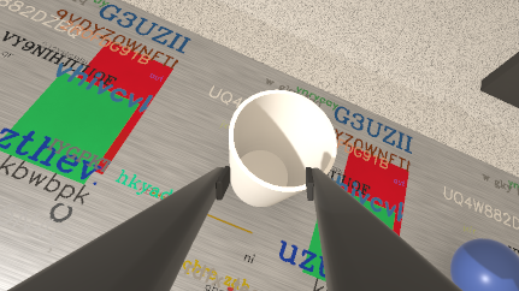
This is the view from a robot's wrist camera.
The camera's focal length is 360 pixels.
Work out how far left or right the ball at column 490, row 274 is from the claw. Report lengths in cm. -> 16.0 cm right
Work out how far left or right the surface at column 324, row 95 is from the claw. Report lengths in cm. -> 4.4 cm right
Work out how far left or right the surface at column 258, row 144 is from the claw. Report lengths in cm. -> 1.8 cm left
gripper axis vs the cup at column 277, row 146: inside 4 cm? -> yep
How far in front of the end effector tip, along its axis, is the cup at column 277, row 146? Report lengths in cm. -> around 14.6 cm
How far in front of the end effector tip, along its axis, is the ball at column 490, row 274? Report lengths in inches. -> around 3.5 in
